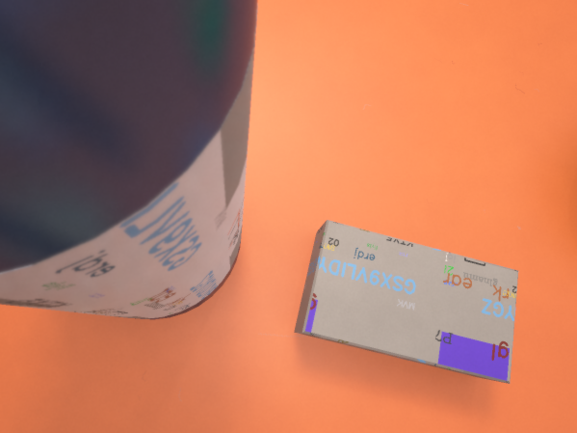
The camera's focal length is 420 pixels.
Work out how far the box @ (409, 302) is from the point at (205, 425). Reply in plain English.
Just about 9.0 centimeters.

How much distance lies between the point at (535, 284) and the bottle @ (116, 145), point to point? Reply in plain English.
I'd say 20.6 centimeters.

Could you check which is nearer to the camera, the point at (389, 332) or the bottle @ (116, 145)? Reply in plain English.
The bottle @ (116, 145) is the nearer one.

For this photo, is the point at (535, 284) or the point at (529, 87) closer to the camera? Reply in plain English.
It's the point at (535, 284).

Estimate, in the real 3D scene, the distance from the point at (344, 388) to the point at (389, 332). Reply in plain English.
Straight line: 3.4 centimeters.

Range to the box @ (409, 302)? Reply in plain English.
About 15.7 centimeters.

